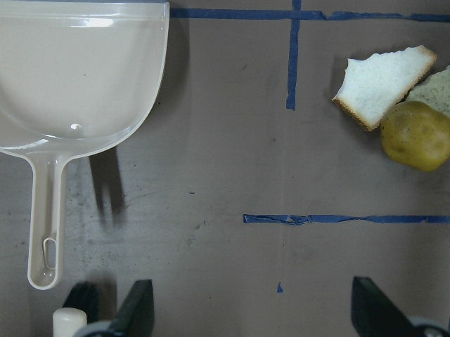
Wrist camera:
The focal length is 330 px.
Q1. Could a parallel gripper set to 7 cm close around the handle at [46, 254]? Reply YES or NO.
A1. YES

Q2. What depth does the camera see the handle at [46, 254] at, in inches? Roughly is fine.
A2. I'd estimate 13 in.

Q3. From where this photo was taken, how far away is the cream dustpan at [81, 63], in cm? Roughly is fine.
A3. The camera is 37 cm from the cream dustpan at [81, 63].

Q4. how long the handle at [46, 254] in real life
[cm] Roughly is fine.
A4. 13 cm end to end.

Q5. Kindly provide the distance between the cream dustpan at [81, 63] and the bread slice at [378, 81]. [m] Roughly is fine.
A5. Around 0.34 m, point to point.

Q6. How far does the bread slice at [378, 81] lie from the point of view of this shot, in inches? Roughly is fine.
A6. I'd say 14 in.

